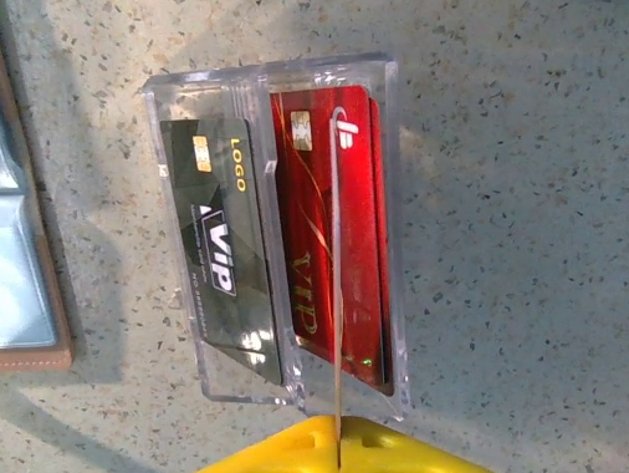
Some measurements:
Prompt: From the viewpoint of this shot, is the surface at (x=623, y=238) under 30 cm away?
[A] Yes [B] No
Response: A

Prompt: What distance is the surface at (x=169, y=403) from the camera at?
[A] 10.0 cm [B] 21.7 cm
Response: B

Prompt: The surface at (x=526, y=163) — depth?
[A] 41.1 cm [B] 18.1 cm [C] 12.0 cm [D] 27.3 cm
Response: B

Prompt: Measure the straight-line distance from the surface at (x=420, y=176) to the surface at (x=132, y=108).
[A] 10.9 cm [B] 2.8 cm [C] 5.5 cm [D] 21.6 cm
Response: A

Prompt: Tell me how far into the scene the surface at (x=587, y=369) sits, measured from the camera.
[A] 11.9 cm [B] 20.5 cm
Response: B

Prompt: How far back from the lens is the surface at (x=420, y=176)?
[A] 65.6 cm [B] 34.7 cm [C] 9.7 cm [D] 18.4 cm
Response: D

